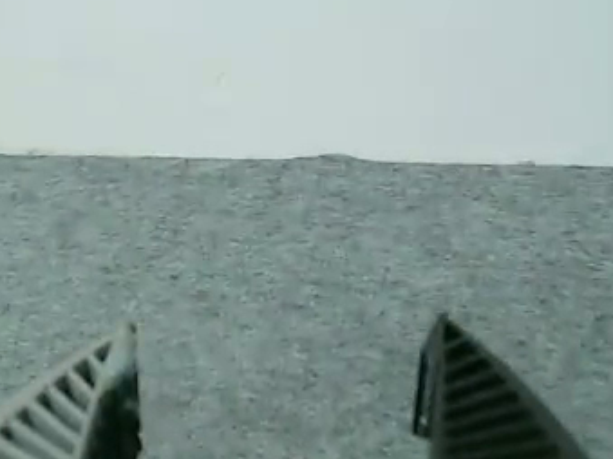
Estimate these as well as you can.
### How far away does point (141,199) sit from the point where this was shot? (in millimetres) No need to be exact. Write numbers in words.
four hundred forty-one millimetres

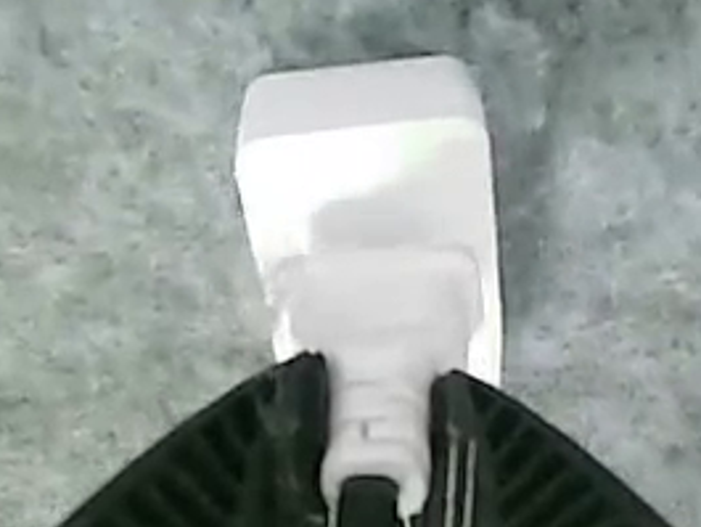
### How far away does the white plug at (382,324) sit from the point where this was shot? (in millimetres) No need to be exact. Write numbers in words.
one hundred thirty-nine millimetres

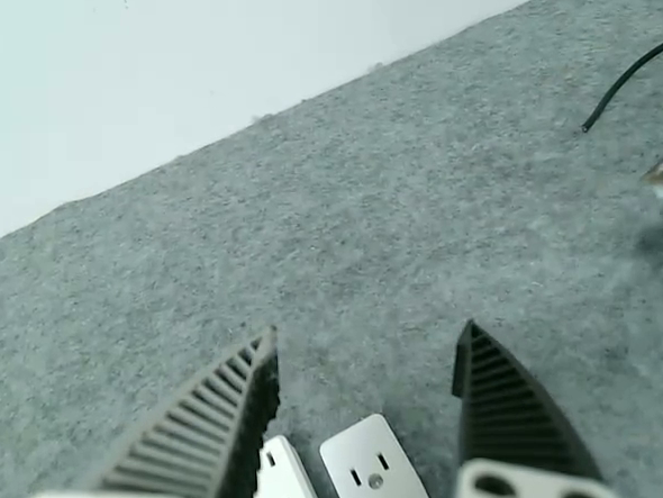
### How far away does the outlet socket at (364,476) sit from the point where this was shot? (in millimetres) No need to be exact. Write numbers in words.
one hundred ninety-two millimetres

